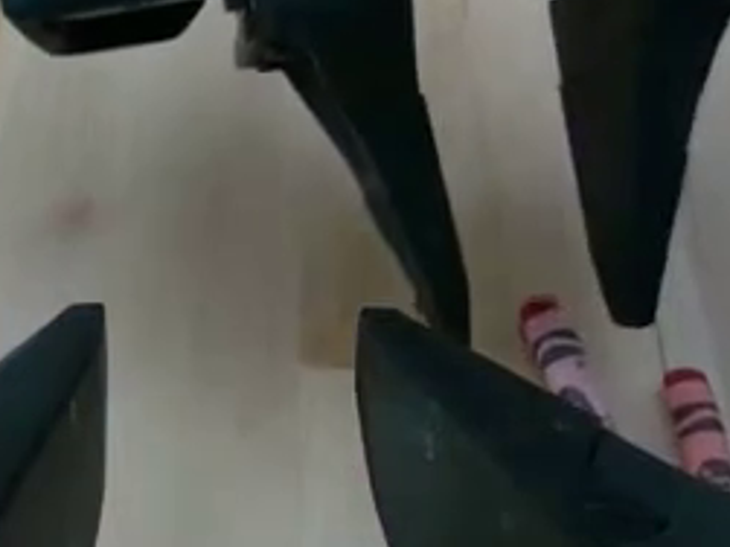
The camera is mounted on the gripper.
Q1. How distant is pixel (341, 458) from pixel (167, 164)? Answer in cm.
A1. approximately 8.3 centimetres

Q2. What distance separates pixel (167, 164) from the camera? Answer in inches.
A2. approximately 8.9 inches

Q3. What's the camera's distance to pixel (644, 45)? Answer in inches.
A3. approximately 7.2 inches

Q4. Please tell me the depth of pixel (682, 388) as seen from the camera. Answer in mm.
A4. approximately 213 millimetres

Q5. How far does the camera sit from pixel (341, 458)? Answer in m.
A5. approximately 0.195 metres

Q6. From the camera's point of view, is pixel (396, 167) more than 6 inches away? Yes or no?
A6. yes

